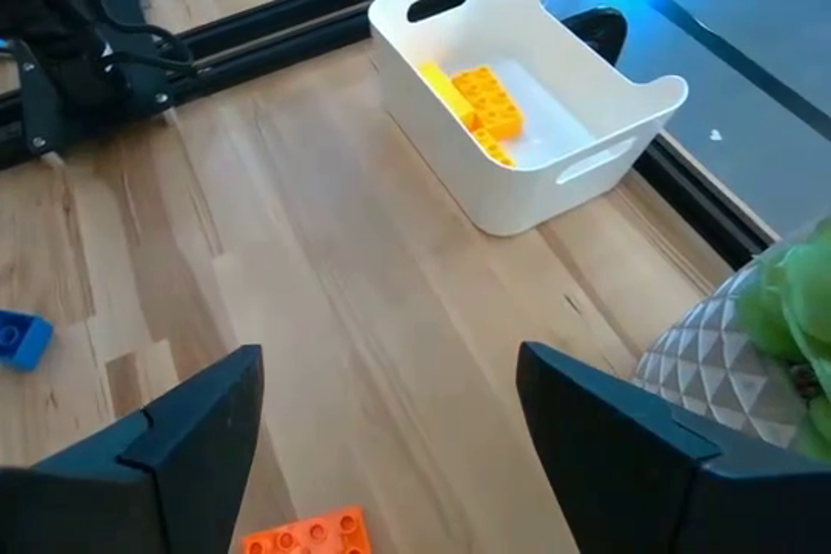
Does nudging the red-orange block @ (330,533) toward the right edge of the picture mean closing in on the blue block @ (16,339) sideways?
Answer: no
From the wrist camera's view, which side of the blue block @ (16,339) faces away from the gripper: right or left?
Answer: left
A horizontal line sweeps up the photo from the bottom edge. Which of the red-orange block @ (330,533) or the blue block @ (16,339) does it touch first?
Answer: the red-orange block
